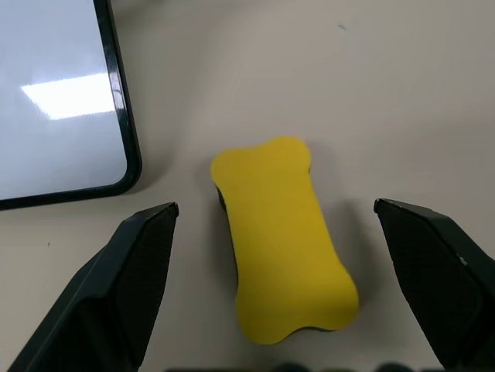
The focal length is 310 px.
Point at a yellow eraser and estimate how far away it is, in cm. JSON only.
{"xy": [295, 287], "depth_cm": 9.0}
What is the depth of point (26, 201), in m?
0.106
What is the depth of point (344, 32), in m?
0.138
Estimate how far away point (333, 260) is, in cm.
9.4
